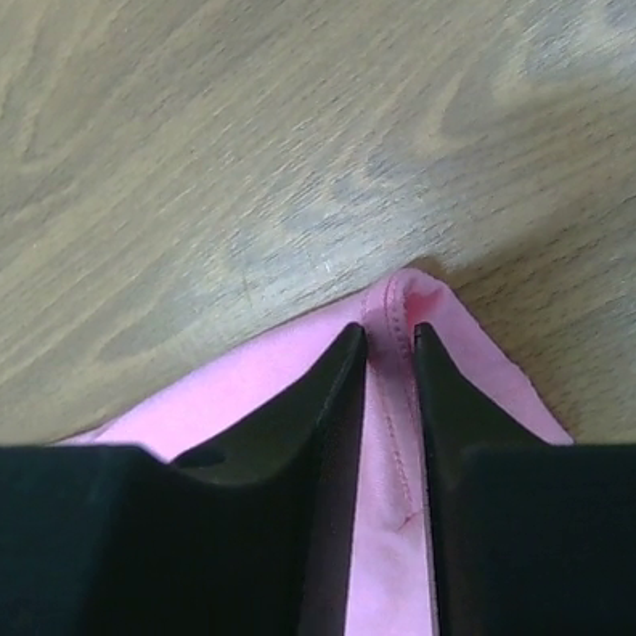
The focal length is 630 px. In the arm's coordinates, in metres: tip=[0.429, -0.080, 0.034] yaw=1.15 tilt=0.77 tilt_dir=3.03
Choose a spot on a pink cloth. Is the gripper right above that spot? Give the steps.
Pink cloth: pixel (387, 596)
Where the gripper would land: (391, 333)
Gap right in the picture ≈ -0.006 m
Gap up in the picture ≈ -0.079 m
Picture right, in the arm's axes = (cos(yaw), sin(yaw)) = (cos(1.15), sin(1.15)) = (0.408, 0.913)
Picture up, in the arm's axes = (-sin(yaw), cos(yaw)) = (-0.913, 0.408)
Move = gap right × picture right + gap up × picture up = -0.006 × (0.408, 0.913) + (-0.079) × (-0.913, 0.408) = (0.070, -0.038) m
Target = tip + move = (0.429, -0.080) + (0.070, -0.038) = (0.499, -0.118) m
Distance to move = √(0.070² + (-0.038)²) = 0.080 m
Lined up (within 0.02 m)? 0.080 ≥ 0.02, so no
